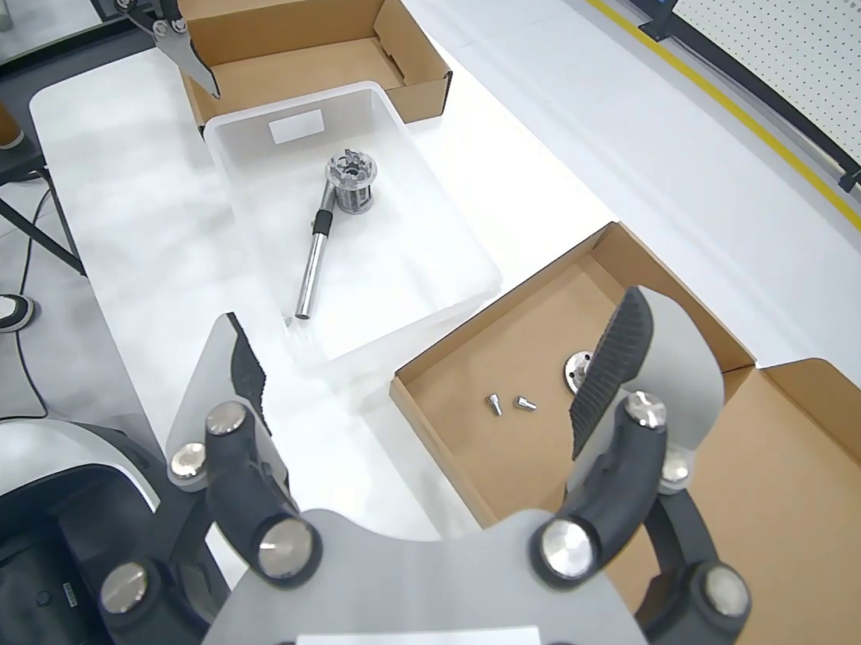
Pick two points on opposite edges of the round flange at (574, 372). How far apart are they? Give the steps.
Actual size ~ 4.5 cm
Edge pixels: (569, 391), (581, 351)
Size in pixels = sqrt((581 - 569)**2 + (391 - 351)**2) = 42 px
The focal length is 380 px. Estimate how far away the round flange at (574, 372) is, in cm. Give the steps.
Distance from the camera = focal length * actual size / size in pixels = 380 * 4.5 / 42 = 40.7 cm
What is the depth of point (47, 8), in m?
1.316
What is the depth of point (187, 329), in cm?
37.2
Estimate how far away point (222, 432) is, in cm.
7.6
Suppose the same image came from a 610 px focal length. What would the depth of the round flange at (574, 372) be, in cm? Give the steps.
Distance from the camera = focal length * actual size / size in pixels = 610 * 4.5 / 42 = 65.4 cm
